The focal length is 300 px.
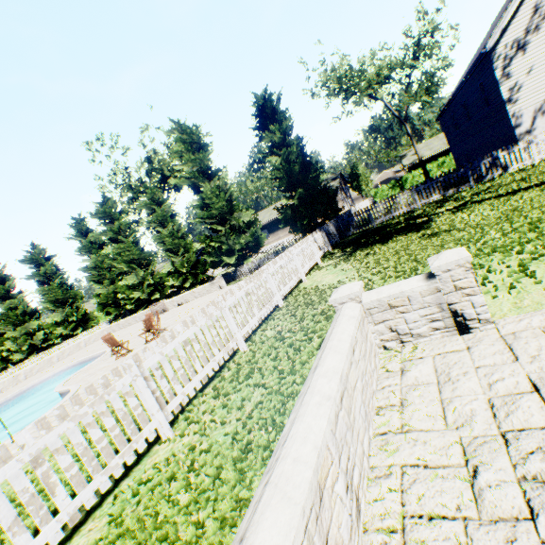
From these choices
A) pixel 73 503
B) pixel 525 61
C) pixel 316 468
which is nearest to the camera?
pixel 316 468

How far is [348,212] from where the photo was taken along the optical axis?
25002 mm

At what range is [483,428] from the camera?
2.42m

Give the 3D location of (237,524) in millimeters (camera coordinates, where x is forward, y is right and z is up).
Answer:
(2611, -299, -2180)

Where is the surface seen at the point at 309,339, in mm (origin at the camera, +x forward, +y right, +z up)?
(5956, 735, -1324)

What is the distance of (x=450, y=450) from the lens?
2370mm

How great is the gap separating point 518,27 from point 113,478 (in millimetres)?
22360

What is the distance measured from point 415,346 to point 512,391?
136 cm

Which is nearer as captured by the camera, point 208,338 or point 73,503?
point 73,503

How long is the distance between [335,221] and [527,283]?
16.1m

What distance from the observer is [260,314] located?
27.0 feet

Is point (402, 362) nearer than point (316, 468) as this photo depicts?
No

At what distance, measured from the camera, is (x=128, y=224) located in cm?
2989

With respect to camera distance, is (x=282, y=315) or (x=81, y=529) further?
(x=282, y=315)

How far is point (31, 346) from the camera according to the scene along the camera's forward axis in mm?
37411

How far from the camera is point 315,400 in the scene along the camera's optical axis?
2.35 metres

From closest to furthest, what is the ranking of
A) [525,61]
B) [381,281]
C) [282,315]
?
[381,281], [282,315], [525,61]

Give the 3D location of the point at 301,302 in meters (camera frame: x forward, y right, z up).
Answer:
(8.82, 0.87, -0.88)

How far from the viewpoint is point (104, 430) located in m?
6.19

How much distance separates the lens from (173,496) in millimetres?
3428

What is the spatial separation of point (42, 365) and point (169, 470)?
90.6ft

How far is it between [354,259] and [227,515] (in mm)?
9554

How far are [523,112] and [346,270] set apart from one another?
13.6 m
